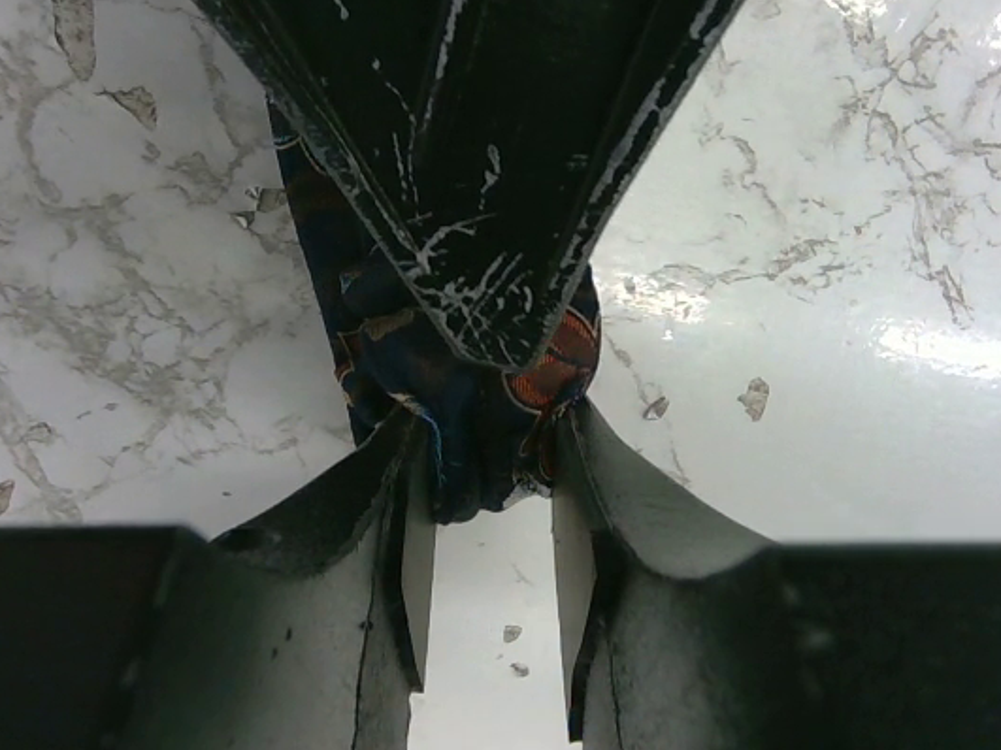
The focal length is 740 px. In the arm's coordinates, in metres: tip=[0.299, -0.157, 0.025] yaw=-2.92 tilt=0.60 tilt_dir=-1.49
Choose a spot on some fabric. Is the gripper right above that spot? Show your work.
Fabric: pixel (489, 415)
Spot straight below the gripper: (494, 396)
Gap right in the image ≈ -0.002 m
Gap up in the image ≈ 0.005 m (measured in the arm's xy plane; from this camera angle, the point appears below the landing spot)
Image right, in the arm's axes = (cos(yaw), sin(yaw)) = (cos(-2.92), sin(-2.92)) = (-0.976, -0.220)
Image up, in the arm's axes = (-sin(yaw), cos(yaw)) = (0.220, -0.976)
Move = gap right × image right + gap up × image up = -0.002 × (-0.976, -0.220) + 0.005 × (0.220, -0.976) = (0.003, -0.004) m
New position = tip + move = (0.299, -0.157) + (0.003, -0.004) = (0.302, -0.161) m
Length of the move = √(0.003² + (-0.004)²) = 0.005 m
Lined up (within 0.02 m)? 0.005 < 0.02, so yes
